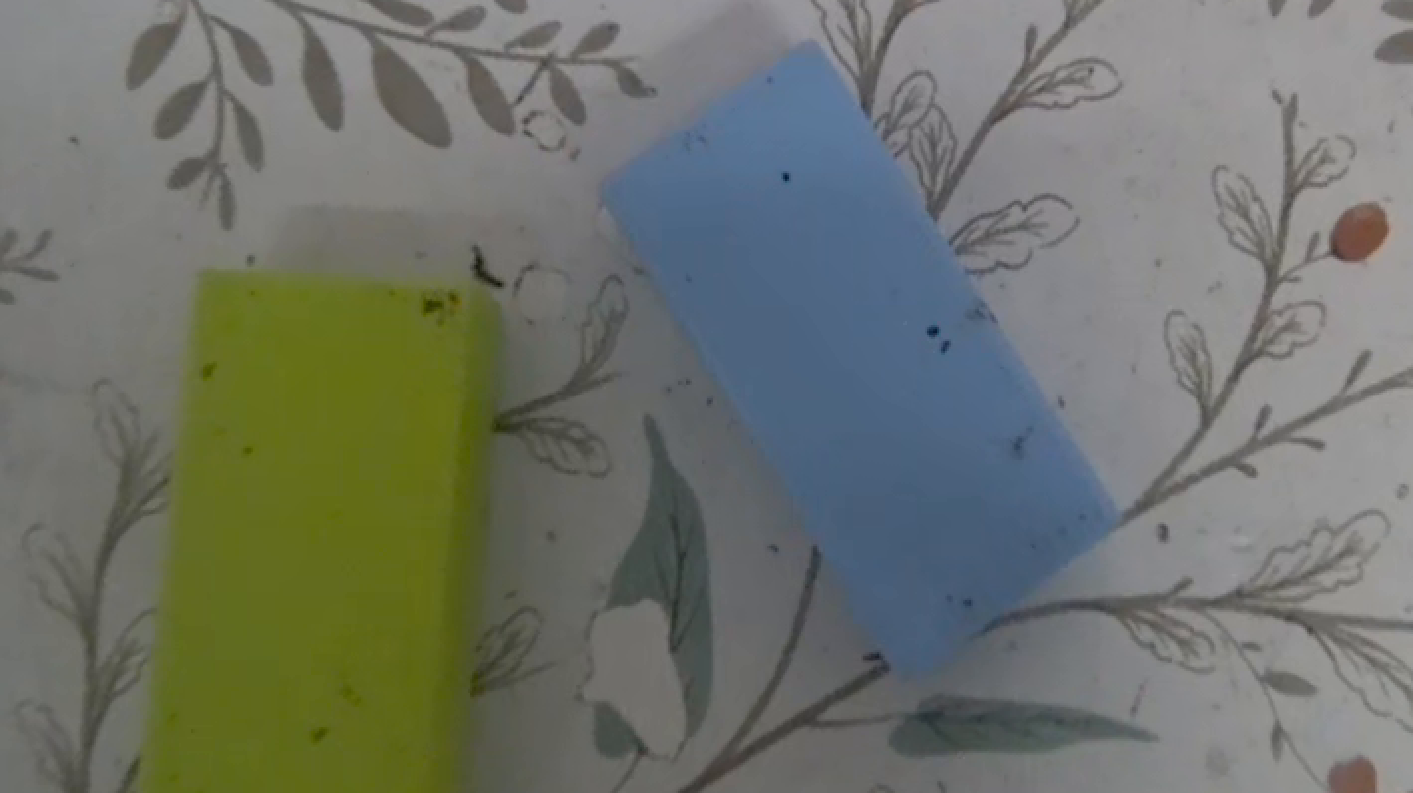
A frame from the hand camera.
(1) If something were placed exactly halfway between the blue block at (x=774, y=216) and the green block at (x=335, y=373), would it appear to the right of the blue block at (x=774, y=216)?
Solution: No
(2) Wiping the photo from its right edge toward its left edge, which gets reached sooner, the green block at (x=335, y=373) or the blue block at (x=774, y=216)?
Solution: The blue block
